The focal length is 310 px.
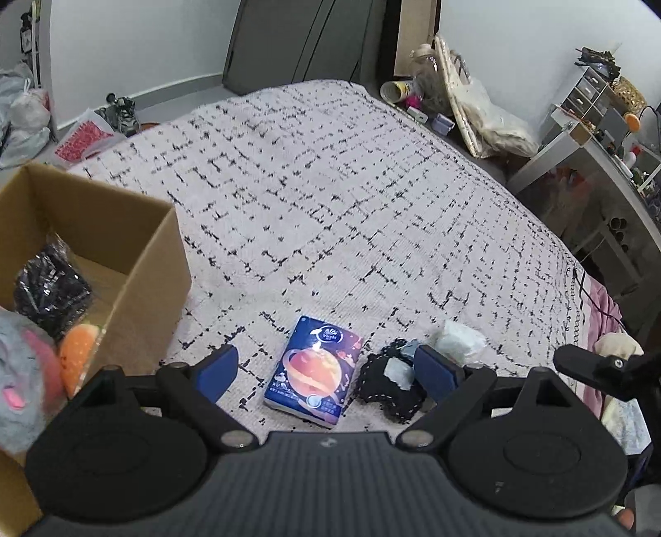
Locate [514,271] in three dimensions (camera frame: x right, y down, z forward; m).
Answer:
(0.269, -0.007, 0.386)

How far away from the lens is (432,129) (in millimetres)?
683

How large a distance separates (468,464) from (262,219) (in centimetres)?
28.1

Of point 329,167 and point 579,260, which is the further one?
point 579,260

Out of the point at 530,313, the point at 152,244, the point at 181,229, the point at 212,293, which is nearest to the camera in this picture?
the point at 152,244

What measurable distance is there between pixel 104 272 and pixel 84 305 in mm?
39

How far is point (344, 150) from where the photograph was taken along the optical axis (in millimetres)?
409

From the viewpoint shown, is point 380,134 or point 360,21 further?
point 360,21

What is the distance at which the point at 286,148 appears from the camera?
368 mm

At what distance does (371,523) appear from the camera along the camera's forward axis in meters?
0.038

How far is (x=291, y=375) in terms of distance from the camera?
0.201 meters

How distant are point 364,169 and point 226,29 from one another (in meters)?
1.391

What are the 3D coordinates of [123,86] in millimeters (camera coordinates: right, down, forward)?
(-866, -801, 900)

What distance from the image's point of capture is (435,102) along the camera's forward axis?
0.699 metres

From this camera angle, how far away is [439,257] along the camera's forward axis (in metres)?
0.338

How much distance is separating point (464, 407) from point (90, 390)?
108mm

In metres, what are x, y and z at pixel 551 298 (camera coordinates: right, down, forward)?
(0.337, 0.033, 0.374)

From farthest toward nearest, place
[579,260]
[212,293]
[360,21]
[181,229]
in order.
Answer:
[360,21]
[579,260]
[181,229]
[212,293]

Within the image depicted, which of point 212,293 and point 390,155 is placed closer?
point 212,293

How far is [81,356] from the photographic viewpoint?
0.138 meters

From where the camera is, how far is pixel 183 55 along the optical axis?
3.403 feet

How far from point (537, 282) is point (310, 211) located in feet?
1.139

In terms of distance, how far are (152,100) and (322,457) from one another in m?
1.543
